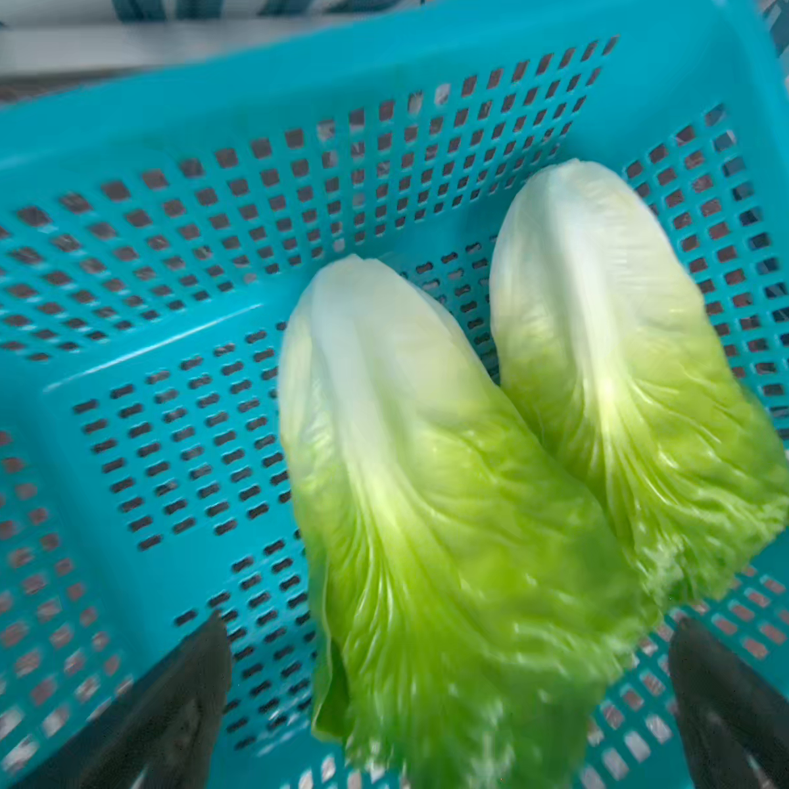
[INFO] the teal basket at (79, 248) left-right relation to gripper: left
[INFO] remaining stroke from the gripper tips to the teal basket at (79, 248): 80 millimeters
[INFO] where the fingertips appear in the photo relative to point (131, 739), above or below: above
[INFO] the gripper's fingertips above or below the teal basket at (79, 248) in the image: below
